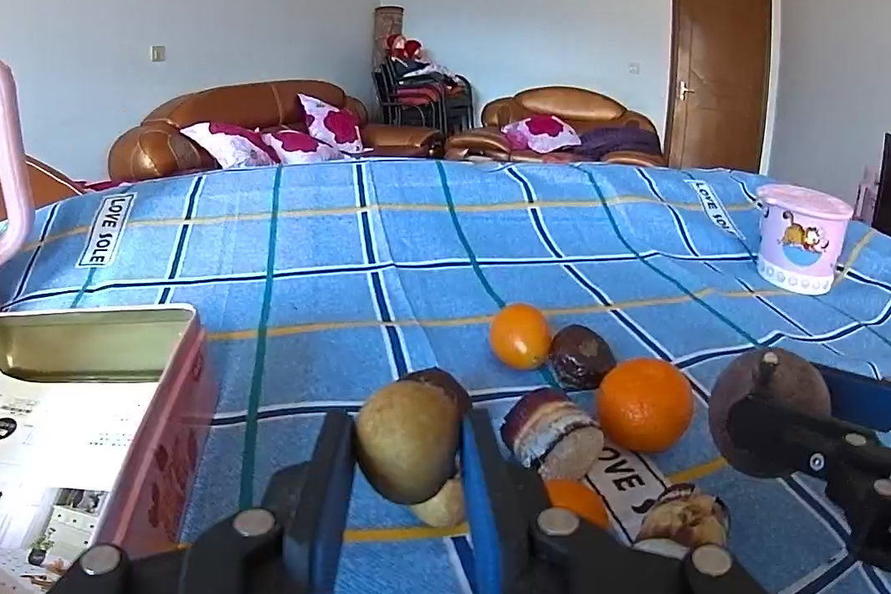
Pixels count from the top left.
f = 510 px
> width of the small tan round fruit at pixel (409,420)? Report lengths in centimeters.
2.2 cm
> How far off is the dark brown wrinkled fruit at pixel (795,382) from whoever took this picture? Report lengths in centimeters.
13.4 cm
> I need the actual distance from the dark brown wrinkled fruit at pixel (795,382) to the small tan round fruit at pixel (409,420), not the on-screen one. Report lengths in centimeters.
13.3 cm
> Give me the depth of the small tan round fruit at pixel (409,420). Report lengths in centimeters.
10.9 cm
